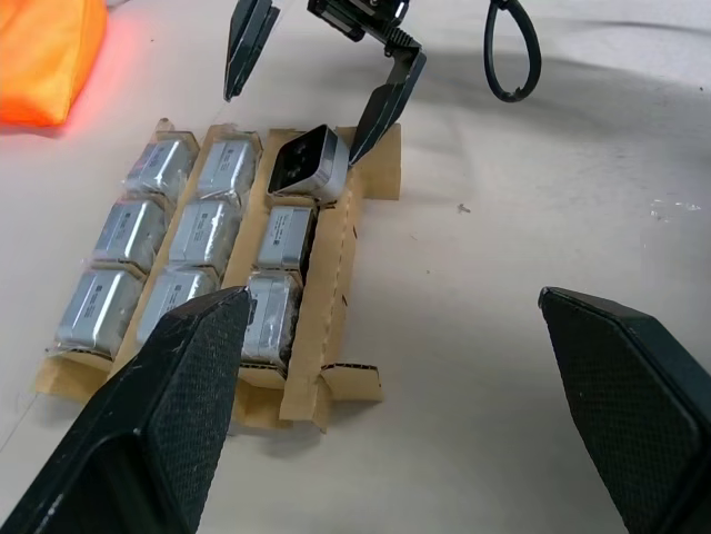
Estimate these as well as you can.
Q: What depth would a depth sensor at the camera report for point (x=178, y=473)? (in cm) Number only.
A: 6.5
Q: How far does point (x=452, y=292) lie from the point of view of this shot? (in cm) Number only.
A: 24.0
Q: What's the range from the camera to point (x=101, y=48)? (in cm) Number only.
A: 40.2
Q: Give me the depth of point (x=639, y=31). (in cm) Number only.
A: 33.6
